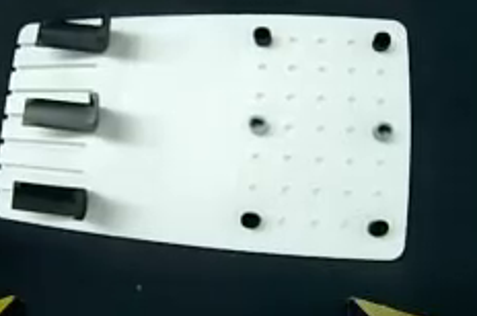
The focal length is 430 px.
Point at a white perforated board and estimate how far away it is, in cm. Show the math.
Pixel: (173, 165)
Edge pixels: (198, 245), (213, 16)
Size in the image = √((213 − 198)² + (245 − 16)²) = 229 px
Real size ≈ 15.8 cm
Depth = focal length × real size ÷ size in the image = 430 × 15.8 ÷ 229 = 29.7 cm
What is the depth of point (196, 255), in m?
0.283
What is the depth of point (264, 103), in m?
0.279
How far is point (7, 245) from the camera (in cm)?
32.1
